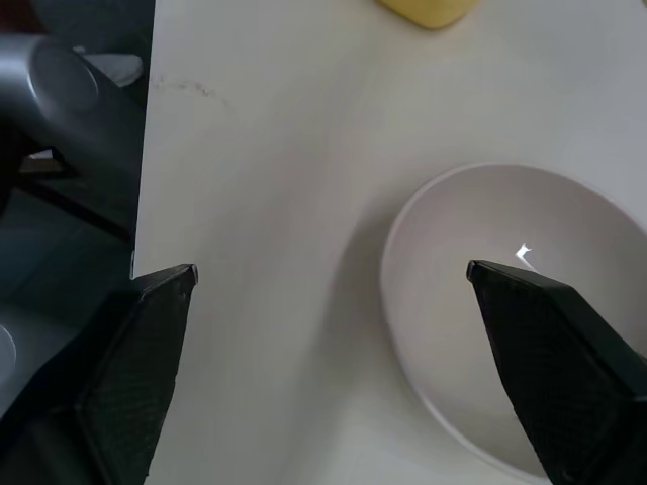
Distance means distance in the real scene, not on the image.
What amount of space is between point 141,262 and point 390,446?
15.3cm

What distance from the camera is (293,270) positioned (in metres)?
0.212

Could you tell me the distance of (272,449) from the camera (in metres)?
0.179

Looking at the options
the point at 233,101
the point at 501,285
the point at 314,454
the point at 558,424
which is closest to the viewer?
the point at 558,424

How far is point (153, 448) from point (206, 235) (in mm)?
149

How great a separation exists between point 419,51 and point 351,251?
0.164 m

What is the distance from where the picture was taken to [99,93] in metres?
0.393

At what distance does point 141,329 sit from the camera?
0.069 metres

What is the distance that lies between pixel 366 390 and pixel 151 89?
0.212 m

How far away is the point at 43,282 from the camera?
80.8 cm

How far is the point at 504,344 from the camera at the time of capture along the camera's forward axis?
0.086 meters

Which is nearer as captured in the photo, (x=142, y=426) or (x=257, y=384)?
(x=142, y=426)

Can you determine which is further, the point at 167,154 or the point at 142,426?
the point at 167,154

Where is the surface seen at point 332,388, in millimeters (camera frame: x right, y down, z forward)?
(7, 70, 192)

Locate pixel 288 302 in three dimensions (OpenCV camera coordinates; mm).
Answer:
(-15, 31, 206)

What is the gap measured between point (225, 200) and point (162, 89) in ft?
0.275

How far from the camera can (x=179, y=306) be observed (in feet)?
0.297

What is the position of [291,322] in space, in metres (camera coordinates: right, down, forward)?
(-0.013, 0.041, 0.202)

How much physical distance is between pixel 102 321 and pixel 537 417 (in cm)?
8.0

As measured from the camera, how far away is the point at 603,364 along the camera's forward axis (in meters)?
0.059

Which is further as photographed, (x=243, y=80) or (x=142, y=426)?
(x=243, y=80)

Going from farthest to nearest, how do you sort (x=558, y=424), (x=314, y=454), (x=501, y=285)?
(x=314, y=454)
(x=501, y=285)
(x=558, y=424)

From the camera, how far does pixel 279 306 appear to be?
0.204m
